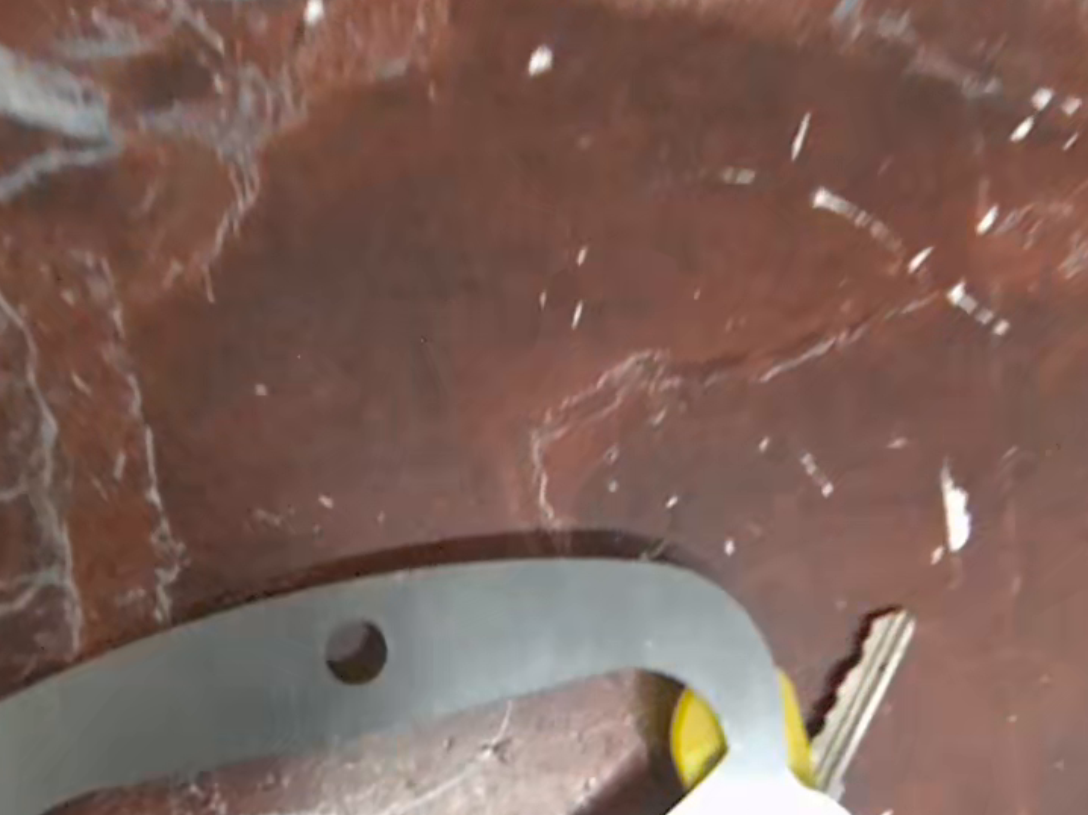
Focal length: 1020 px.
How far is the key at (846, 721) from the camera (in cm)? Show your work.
Actual span ≈ 3.1 cm
Opposite edges: (817, 786), (899, 609)
Span in the image = √((899 - 817)² + (786 - 609)²) = 195 px
Distance from the camera = focal length · actual span / span in the image = 1020 · 3.1 / 195 = 16.2 cm
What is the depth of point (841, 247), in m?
0.157
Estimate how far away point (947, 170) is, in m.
0.162
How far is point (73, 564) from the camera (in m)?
0.126
